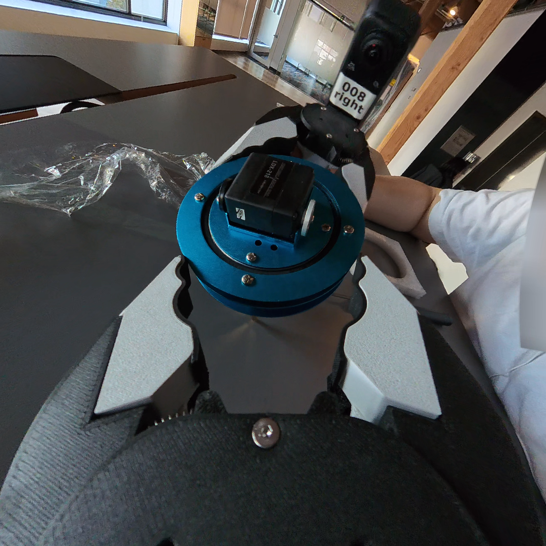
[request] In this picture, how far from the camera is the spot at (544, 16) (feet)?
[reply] 10.4
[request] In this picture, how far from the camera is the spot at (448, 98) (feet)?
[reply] 14.4
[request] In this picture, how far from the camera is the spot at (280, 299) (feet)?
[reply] 0.4
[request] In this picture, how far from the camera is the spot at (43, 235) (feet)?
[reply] 0.5
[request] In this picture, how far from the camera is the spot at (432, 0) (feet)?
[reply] 10.4
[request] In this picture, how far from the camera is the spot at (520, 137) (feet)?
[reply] 13.6
